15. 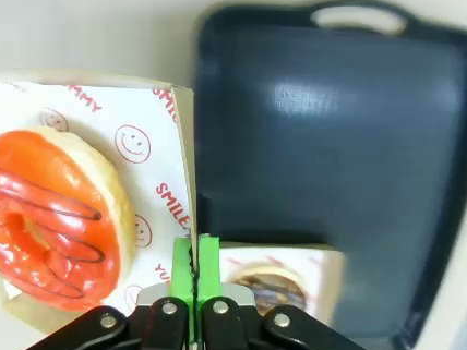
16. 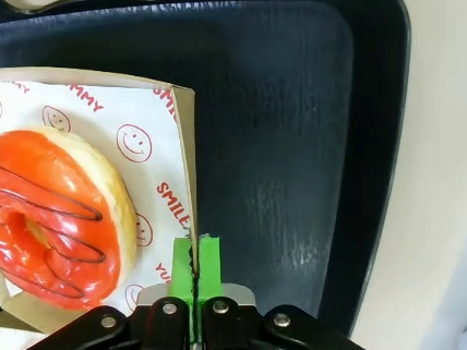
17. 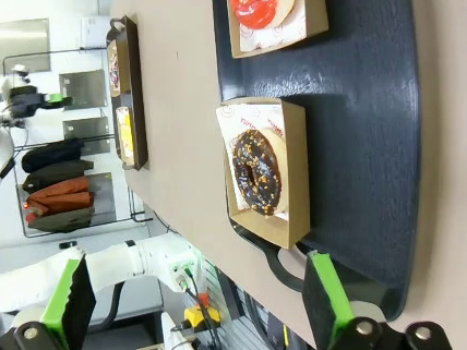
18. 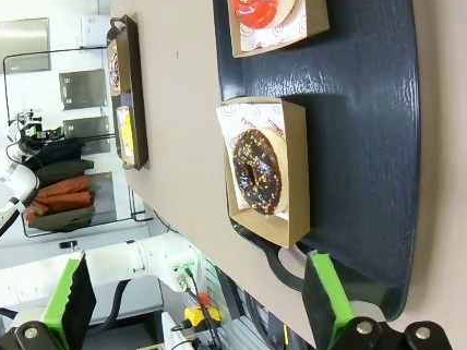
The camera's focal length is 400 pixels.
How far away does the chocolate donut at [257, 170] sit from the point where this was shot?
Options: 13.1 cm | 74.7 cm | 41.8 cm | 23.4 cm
41.8 cm
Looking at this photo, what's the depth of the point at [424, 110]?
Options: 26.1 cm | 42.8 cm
26.1 cm
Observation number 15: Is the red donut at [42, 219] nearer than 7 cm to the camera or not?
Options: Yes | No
No
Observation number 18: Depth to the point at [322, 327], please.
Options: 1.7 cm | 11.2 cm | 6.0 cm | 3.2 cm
11.2 cm
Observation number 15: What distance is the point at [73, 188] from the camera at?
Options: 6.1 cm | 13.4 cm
13.4 cm
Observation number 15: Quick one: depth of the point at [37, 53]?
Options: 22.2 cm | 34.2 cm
34.2 cm
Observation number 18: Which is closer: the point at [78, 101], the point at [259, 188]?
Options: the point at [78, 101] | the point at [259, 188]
the point at [259, 188]
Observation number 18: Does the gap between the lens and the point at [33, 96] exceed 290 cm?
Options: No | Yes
Yes
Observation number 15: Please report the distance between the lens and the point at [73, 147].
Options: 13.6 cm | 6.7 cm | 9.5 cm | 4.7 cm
13.6 cm
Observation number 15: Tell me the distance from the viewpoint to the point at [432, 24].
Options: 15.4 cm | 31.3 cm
31.3 cm
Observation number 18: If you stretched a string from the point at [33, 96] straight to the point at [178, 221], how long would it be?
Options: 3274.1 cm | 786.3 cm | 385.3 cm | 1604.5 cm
385.3 cm
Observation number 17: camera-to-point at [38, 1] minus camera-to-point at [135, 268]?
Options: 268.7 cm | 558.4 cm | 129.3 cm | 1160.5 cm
268.7 cm
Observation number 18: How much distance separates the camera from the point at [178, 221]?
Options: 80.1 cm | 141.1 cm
80.1 cm
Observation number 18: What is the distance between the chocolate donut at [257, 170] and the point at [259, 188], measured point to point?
1.9 cm
